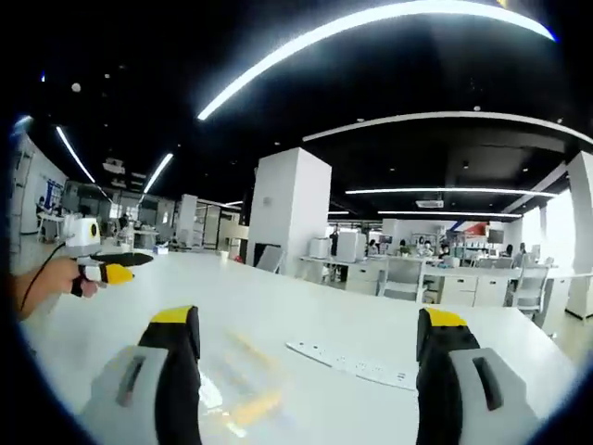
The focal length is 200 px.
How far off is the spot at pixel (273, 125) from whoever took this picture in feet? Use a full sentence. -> The estimated depth of the spot at pixel (273, 125) from the camera is 9.5 ft.
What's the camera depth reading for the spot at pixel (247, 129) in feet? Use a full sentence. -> From where the picture was taken, the spot at pixel (247, 129) is about 9.8 ft away.
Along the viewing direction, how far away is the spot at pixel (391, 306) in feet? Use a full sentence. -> The spot at pixel (391, 306) is at a depth of 2.3 ft.
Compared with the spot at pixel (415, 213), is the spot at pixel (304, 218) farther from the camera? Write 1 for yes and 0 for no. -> 0
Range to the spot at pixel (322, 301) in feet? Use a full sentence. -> From the lens, the spot at pixel (322, 301) is about 2.5 ft away.
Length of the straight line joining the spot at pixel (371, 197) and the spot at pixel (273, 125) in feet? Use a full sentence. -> The actual distance between the spot at pixel (371, 197) and the spot at pixel (273, 125) is close to 11.8 ft.
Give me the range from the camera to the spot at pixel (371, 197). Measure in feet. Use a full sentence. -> By my estimate, the spot at pixel (371, 197) is 17.8 ft from the camera.
